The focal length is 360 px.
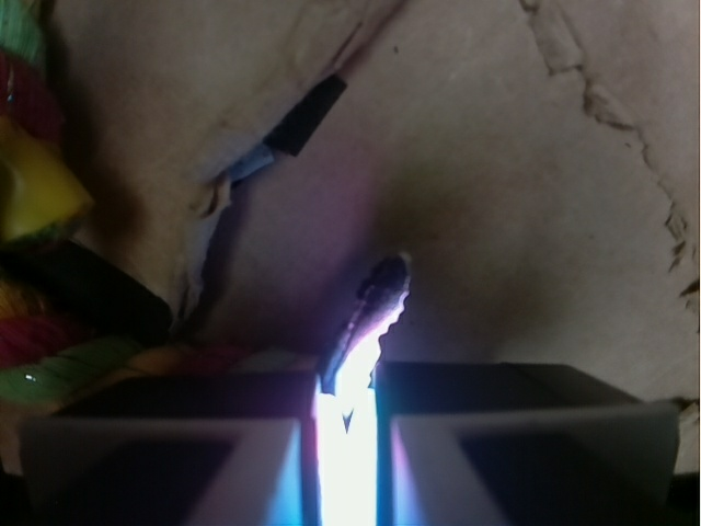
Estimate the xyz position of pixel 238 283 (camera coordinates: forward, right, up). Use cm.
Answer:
(6.9, -1.8, -0.3)

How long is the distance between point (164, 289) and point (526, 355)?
7.4 cm

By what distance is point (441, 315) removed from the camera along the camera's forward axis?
73mm

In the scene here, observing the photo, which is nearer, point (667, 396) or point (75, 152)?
point (75, 152)

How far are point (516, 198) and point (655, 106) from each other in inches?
1.07

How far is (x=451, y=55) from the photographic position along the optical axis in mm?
51

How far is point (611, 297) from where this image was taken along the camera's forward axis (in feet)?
0.226

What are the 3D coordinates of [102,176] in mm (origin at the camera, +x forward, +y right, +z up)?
(57, -38, 15)

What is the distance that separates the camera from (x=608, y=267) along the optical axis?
0.066 meters

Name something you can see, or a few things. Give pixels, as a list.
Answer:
- silver keys (370, 317)

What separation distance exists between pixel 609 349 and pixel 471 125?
0.057 meters

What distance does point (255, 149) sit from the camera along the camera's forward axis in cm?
5.6

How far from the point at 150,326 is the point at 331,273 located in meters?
0.035

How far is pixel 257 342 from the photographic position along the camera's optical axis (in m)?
0.075

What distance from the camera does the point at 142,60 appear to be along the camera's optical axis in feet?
0.164

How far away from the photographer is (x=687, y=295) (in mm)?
67
